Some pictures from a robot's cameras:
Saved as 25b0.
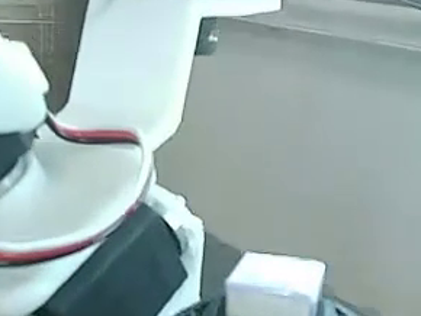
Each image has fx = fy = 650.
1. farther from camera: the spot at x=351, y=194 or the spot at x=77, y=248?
the spot at x=351, y=194
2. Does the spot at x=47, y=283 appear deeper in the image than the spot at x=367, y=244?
no
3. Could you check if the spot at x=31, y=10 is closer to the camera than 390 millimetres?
no
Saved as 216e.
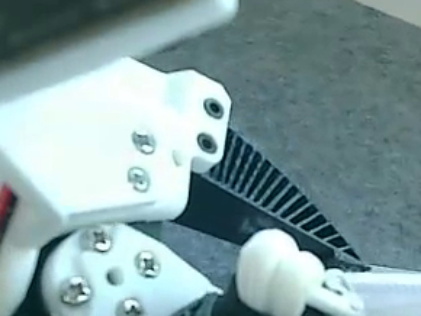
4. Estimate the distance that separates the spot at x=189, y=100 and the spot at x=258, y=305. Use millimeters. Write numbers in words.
sixty-three millimetres
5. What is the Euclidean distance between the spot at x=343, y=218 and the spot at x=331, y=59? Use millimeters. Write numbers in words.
one hundred seventy-one millimetres
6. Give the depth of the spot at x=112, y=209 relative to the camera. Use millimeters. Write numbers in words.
one hundred twenty-four millimetres
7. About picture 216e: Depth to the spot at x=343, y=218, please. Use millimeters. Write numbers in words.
three hundred eighty millimetres
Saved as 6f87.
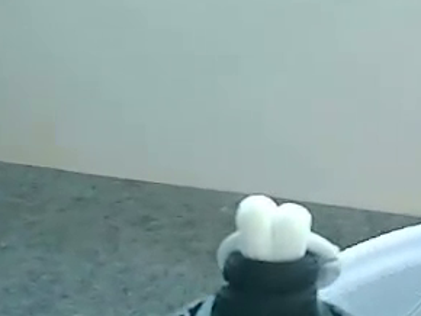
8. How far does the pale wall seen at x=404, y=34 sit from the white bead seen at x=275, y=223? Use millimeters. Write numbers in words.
three hundred ninety-three millimetres
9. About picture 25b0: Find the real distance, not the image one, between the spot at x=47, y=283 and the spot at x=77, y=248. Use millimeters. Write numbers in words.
nine millimetres
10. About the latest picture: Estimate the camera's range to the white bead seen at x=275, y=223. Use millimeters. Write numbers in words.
one hundred nine millimetres
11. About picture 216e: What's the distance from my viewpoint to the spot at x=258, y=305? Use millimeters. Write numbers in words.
one hundred seven millimetres
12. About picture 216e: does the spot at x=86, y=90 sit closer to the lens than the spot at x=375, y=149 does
yes
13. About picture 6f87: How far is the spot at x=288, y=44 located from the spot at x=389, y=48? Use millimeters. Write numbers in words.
seventy-seven millimetres
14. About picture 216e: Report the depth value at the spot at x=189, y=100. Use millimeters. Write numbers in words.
one hundred fifty-six millimetres
